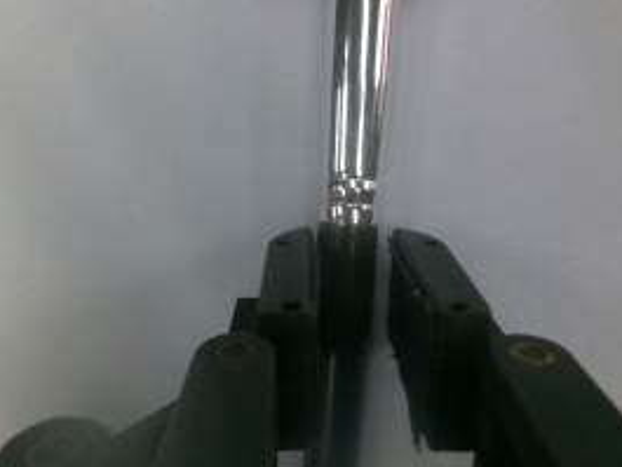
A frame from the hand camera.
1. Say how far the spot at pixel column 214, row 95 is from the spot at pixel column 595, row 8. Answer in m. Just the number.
0.078
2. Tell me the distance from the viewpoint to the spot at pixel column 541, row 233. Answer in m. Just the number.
0.106
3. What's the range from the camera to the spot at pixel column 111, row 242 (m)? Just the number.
0.111
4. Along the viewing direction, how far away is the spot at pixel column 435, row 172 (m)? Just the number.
0.106
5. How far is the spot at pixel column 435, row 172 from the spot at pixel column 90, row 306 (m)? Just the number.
0.080
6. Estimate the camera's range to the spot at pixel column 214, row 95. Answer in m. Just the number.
0.106
